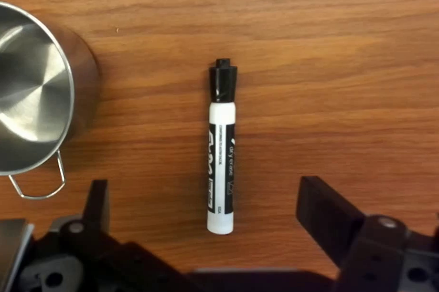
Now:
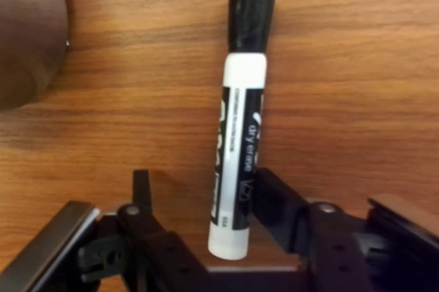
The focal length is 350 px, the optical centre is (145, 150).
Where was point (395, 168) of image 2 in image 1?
[314, 167]
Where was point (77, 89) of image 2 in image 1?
[104, 127]
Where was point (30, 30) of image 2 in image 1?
[90, 98]
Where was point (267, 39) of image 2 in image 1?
[234, 93]
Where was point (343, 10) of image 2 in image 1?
[277, 73]
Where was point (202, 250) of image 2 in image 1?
[198, 231]
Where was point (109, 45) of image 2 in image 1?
[127, 96]
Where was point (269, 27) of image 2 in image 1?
[235, 86]
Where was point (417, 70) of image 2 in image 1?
[321, 108]
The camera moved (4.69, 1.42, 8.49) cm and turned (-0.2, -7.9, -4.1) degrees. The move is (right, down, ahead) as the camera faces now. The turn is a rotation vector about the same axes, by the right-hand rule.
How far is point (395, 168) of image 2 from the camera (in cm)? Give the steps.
Same point in image 1: (314, 167)
Lens distortion: small
With the camera's turn undone = (314, 167) rotated by (0.2, 7.9, 4.1) degrees = (376, 182)
Disparity in x = 376 - 395 = -19 px
Pixels from centre = 376 - 145 = 231 px
Depth = (focal length * move right - pixels from centre * move ahead) / disparity = (350 * 4.69 - 231 * 8.49) / (-19) = (1641.5 - 1961.19) / (-19) = -319.69 / (-19) = 16.8 cm
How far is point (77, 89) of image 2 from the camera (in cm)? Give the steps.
Same point in image 1: (104, 127)
Lens distortion: small
With the camera's turn undone = (104, 127) rotated by (0.2, 7.9, 4.1) degrees = (154, 125)
Disparity in x = 154 - 77 = 77 px
Pixels from centre = 154 - 145 = 9 px
Depth = (focal length * move right - pixels from centre * move ahead) / disparity = (350 * 4.69 - 9 * 8.49) / 77 = (1641.5 - 76.41) / 77 = 1565.09 / 77 = 20.3 cm
